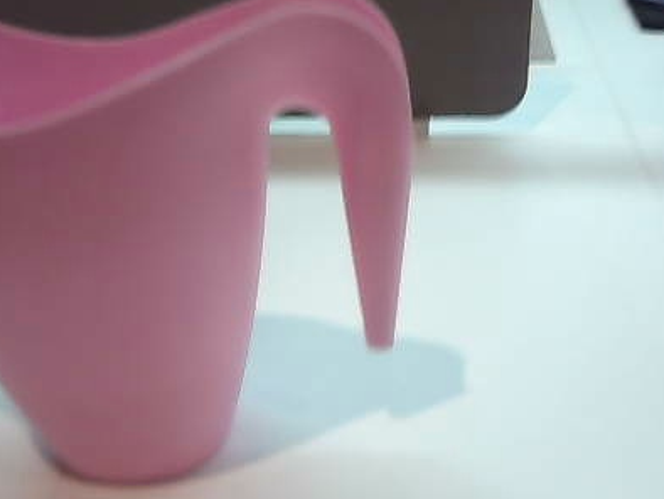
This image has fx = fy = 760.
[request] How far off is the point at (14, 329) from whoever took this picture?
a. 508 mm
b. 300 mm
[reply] b.
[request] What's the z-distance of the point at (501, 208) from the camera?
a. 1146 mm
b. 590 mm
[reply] b.
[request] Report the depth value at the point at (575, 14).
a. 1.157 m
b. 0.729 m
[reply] a.
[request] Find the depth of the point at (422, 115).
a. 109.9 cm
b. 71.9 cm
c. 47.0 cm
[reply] b.
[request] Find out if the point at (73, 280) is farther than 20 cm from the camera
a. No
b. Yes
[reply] b.
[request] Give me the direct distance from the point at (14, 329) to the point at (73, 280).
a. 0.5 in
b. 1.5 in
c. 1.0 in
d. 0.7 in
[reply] b.
